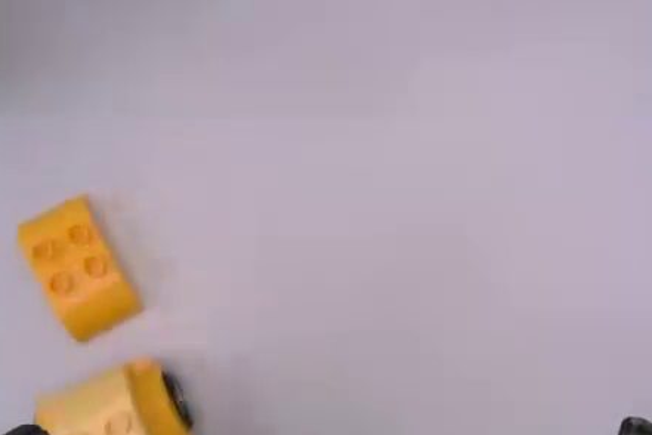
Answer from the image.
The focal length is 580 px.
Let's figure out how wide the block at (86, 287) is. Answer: 3.0 cm
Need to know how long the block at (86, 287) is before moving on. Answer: 5.5 cm
